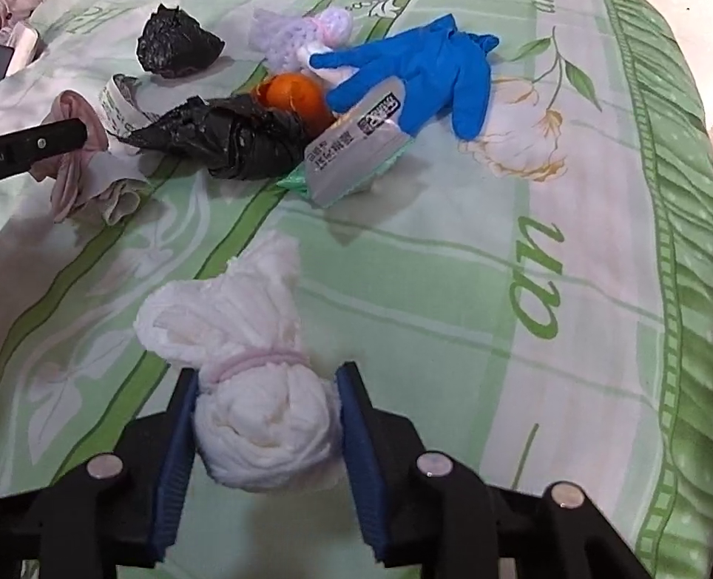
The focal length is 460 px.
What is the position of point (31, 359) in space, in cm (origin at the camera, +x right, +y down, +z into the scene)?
(-15.7, 3.7, 18.0)

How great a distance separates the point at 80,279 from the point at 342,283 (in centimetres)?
14.3

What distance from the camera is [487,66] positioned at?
275 millimetres

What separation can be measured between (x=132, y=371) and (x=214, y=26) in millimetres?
396

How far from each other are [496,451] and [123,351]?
0.16 meters

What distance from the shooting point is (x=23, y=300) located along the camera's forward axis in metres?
0.20

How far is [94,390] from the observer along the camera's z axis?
171 millimetres

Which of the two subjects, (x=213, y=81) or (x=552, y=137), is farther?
(x=213, y=81)

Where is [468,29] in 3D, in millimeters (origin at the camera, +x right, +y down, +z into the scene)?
(108, -221, 344)

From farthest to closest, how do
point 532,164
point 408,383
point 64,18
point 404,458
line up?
point 64,18
point 532,164
point 408,383
point 404,458

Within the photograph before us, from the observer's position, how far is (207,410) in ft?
0.34

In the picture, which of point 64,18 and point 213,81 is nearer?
point 213,81

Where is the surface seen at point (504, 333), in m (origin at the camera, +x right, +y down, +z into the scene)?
(0.062, 0.018, 0.180)

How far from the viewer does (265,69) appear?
35.0 cm

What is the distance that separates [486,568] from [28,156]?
22.1 centimetres

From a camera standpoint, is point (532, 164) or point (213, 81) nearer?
point (532, 164)

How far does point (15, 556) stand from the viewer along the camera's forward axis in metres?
0.05

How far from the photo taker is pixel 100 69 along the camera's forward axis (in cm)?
38.5

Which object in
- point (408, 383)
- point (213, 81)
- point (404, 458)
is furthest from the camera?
point (213, 81)

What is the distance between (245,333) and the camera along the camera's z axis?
0.11 meters

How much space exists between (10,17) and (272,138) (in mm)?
978

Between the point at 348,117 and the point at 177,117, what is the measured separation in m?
0.14

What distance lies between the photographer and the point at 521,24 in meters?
0.34
